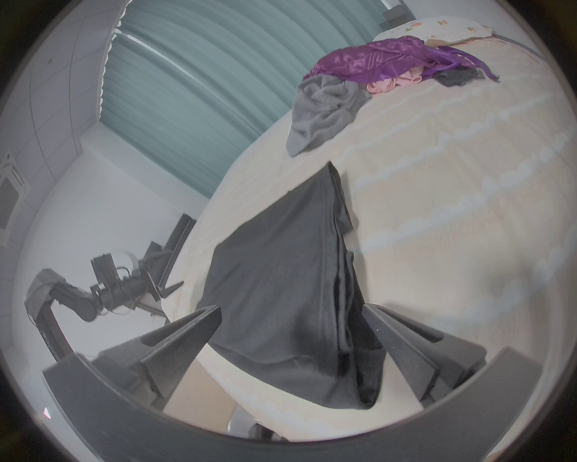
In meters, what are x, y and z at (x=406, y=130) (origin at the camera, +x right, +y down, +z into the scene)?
(0.158, -0.134, 0.154)

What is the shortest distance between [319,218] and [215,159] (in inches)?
86.10

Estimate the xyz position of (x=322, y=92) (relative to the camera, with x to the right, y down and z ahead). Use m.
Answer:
(0.066, -0.269, 0.235)

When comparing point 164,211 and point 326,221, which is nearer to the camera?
point 326,221

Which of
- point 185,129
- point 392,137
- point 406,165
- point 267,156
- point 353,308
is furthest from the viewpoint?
point 185,129

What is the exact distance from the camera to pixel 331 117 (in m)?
0.254

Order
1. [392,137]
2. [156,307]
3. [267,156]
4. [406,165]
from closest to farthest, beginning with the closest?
[406,165] → [392,137] → [267,156] → [156,307]

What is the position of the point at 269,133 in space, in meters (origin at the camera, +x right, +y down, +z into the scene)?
(-0.125, -0.667, 0.954)

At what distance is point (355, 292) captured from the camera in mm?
112

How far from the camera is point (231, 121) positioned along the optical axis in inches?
54.96

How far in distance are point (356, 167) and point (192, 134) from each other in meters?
2.169

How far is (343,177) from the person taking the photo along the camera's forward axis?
197 mm

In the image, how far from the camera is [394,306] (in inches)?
3.57

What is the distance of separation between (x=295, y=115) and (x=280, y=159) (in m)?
0.141

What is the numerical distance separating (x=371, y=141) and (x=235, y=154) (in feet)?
6.326

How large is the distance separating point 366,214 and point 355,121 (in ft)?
0.780

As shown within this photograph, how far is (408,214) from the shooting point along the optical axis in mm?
115

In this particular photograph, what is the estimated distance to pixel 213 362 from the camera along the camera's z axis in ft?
0.613

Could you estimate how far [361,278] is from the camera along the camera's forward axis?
120 mm

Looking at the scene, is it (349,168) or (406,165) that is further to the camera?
(349,168)

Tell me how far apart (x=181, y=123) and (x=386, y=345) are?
2338 mm

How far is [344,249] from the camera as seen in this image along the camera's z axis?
0.420 ft

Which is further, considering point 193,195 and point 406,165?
point 193,195
